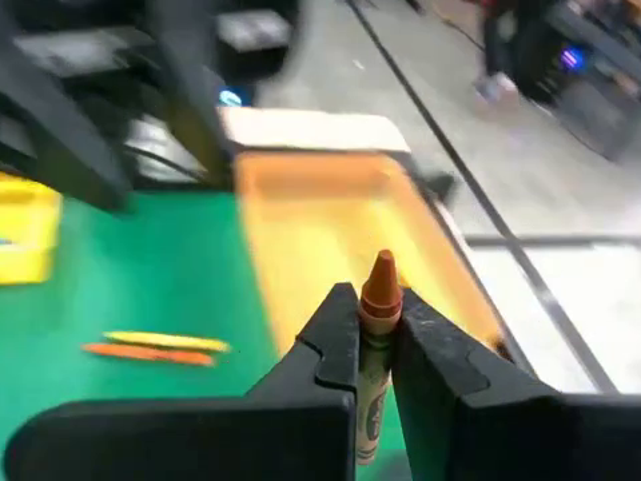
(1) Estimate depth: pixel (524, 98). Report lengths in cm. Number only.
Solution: 320.6
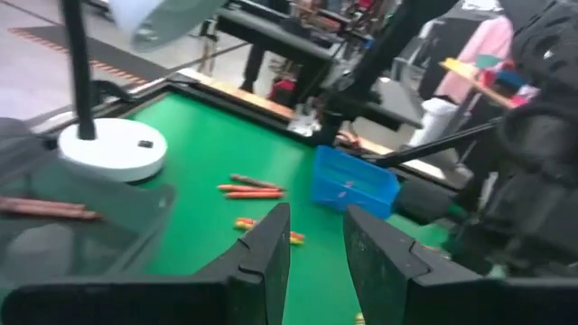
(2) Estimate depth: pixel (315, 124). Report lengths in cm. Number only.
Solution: 68.6
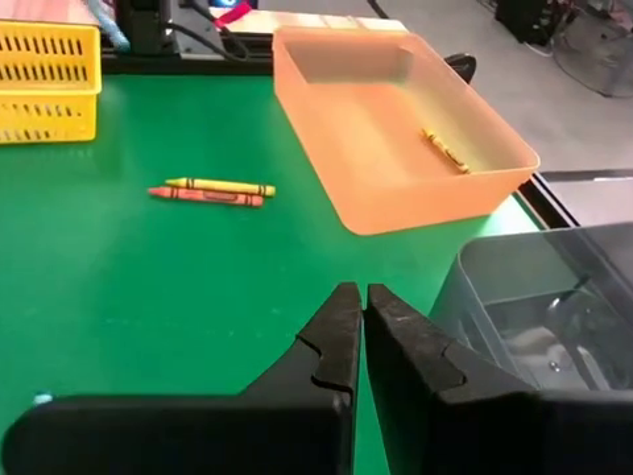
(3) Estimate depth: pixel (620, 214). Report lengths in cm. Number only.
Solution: 192.8
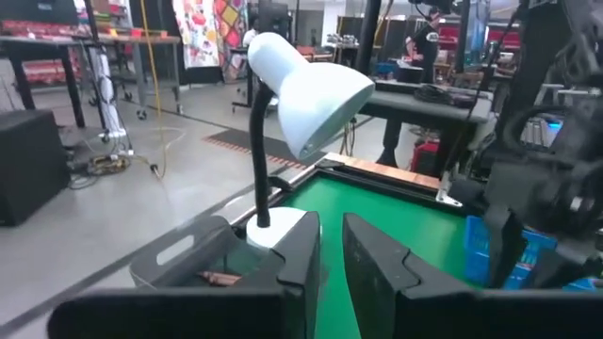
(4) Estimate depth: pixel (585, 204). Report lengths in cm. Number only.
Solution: 24.7
